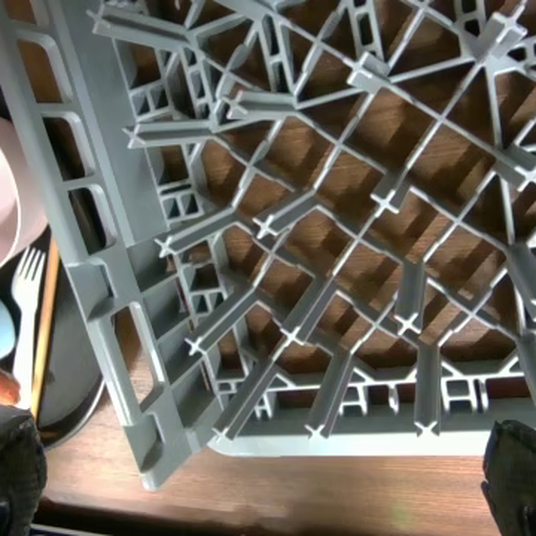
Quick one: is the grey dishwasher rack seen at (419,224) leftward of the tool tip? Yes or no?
No.

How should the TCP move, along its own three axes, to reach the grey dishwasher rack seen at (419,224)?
Right 0.089 m / down 0.024 m / forward 0.198 m.

